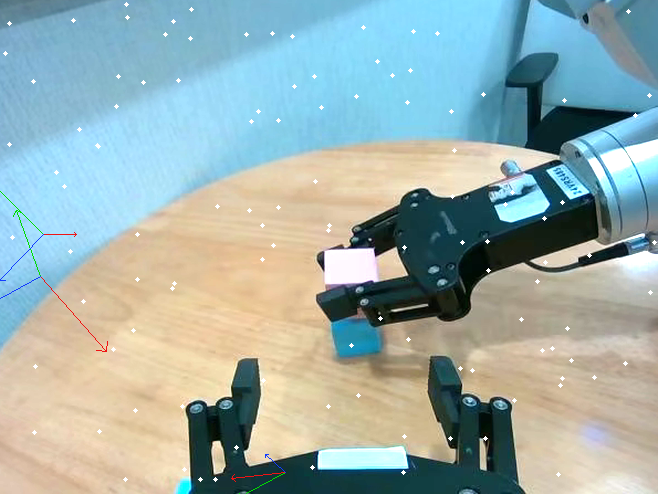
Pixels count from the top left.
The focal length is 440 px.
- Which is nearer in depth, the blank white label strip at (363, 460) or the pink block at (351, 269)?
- the blank white label strip
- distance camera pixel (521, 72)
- approx. 109.3 centimeters
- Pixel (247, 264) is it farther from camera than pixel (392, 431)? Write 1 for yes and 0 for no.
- 1
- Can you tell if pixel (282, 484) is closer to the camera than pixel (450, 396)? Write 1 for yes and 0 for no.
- 1
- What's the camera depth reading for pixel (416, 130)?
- approx. 93.6 centimeters
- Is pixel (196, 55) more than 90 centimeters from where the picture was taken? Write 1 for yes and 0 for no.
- 0
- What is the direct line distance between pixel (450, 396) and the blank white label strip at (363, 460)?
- approx. 5.9 centimeters
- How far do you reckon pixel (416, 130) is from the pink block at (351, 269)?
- approx. 75.1 centimeters
